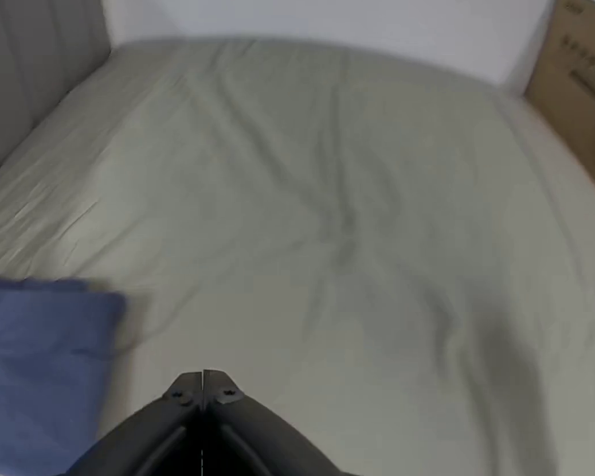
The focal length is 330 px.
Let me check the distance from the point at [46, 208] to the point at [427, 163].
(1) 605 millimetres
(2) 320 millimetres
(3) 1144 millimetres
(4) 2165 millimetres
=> (1) 605 millimetres
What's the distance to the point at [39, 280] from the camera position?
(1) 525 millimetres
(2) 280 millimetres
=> (2) 280 millimetres
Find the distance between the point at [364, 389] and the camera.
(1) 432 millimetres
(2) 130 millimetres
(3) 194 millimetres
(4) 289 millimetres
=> (4) 289 millimetres
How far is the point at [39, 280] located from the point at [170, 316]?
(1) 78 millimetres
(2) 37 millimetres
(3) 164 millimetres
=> (3) 164 millimetres
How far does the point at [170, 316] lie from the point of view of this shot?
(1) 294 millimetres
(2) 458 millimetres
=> (1) 294 millimetres
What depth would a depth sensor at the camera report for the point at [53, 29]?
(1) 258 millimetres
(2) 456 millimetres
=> (2) 456 millimetres
